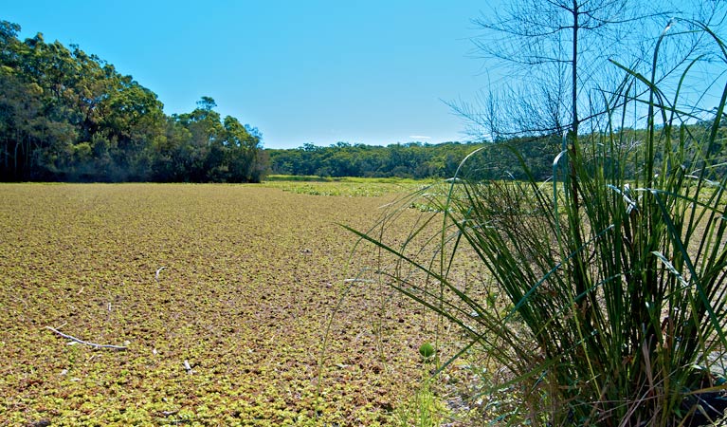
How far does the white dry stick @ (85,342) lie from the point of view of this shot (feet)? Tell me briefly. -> 15.2 ft.
